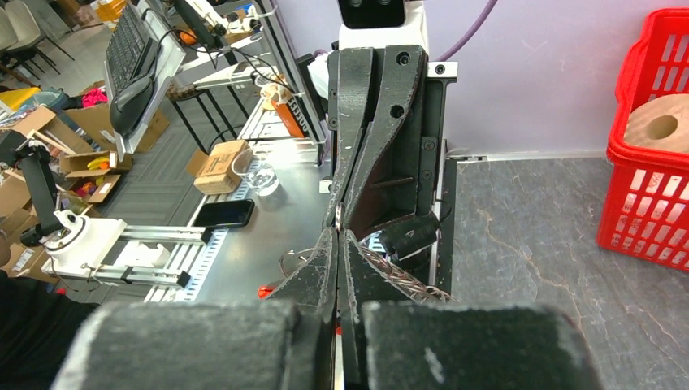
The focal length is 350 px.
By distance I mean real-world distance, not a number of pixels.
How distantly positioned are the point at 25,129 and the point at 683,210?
10.983 feet

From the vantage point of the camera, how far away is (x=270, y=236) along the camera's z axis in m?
0.755

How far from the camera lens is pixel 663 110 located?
0.532m

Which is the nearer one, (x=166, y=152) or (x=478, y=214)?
(x=478, y=214)

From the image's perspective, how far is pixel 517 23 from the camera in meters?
0.572

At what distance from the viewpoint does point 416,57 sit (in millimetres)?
192

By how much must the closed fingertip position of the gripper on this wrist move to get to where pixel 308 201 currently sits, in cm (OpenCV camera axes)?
(-7.7, -0.5, 64.5)

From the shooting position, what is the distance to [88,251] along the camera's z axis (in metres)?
0.804

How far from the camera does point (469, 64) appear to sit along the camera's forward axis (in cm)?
64.9

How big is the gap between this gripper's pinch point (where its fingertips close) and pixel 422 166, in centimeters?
9.0

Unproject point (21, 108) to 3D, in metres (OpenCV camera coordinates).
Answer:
(-2.563, -0.696, 2.766)

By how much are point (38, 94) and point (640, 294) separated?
415.3cm

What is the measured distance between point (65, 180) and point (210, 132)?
113.6 cm

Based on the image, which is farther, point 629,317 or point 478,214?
point 478,214

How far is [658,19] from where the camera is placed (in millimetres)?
506

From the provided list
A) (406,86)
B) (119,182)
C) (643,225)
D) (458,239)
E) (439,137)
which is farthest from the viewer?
(119,182)

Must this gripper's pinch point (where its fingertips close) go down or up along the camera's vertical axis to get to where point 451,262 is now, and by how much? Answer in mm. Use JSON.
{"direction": "down", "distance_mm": 98}

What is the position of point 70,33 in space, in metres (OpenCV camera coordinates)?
(-3.899, -2.317, 4.955)

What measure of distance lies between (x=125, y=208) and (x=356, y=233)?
2.572m

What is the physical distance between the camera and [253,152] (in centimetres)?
96.6

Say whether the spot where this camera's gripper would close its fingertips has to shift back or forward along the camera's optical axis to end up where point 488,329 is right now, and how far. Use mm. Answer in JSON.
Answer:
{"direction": "back", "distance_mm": 117}

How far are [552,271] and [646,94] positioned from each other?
1.117 feet

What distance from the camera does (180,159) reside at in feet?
8.219

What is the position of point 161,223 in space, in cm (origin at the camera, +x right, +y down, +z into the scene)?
(-108.7, 16.3, 208.3)

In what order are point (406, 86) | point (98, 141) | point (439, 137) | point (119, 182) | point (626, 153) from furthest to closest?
1. point (98, 141)
2. point (119, 182)
3. point (626, 153)
4. point (439, 137)
5. point (406, 86)

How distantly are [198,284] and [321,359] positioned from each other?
0.756m

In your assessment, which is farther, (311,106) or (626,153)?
(311,106)
